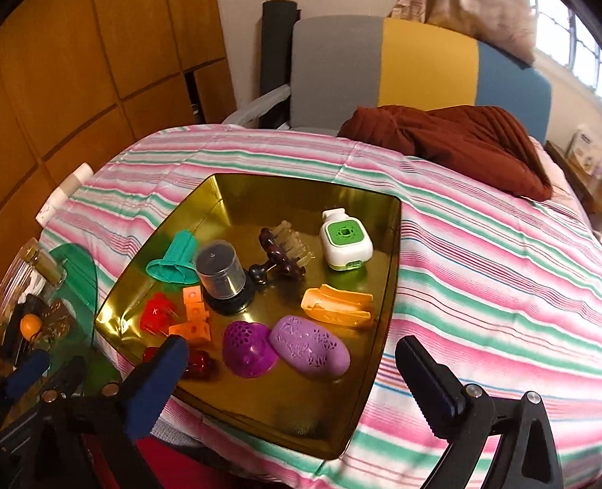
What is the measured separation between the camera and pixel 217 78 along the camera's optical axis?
1.096m

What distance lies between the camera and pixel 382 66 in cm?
72.4

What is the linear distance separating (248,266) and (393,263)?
0.537ft

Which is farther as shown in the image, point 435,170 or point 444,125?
point 444,125

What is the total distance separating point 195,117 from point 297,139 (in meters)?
0.894

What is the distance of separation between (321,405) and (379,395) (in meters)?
0.052

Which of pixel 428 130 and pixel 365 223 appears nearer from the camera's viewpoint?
pixel 365 223

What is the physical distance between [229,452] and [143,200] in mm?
447

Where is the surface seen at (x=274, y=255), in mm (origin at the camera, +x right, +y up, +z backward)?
(-25, -10, -230)

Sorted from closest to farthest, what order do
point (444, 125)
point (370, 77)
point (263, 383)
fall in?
point (263, 383)
point (444, 125)
point (370, 77)

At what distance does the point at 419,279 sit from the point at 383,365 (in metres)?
0.106

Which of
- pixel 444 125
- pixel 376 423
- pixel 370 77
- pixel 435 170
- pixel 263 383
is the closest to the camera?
pixel 376 423

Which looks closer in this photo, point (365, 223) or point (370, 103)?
point (365, 223)

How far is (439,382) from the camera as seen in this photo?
6.7 centimetres

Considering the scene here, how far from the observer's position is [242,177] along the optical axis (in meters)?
0.339

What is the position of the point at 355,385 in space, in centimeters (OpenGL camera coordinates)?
(5.0, -12.4, -19.1)

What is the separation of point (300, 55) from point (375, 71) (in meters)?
0.315

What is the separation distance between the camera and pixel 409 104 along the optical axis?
78.0cm

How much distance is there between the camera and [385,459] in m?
0.141

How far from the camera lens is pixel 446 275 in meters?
0.261

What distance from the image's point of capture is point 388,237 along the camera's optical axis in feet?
0.990

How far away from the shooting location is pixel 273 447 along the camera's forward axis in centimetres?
15.9

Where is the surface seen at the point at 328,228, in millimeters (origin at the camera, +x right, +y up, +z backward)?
(29, 17, -261)
